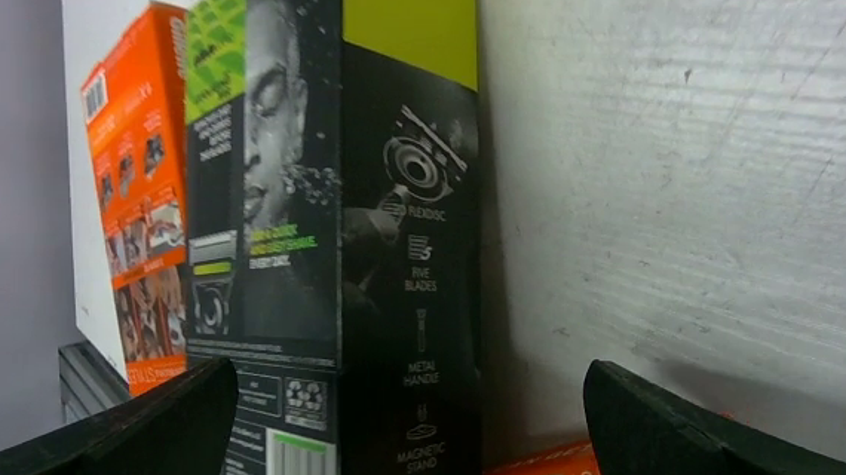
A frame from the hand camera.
> Suppose the orange pack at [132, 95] gets flicked horizontally so it leaves the picture as soon as possible. Does it go left or right? Answer in JSON.
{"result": "left"}
> If you had to nudge the orange pack into the gripper's reach, which direction, left or right, in the camera frame would you nudge it? Answer in JSON.
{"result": "right"}
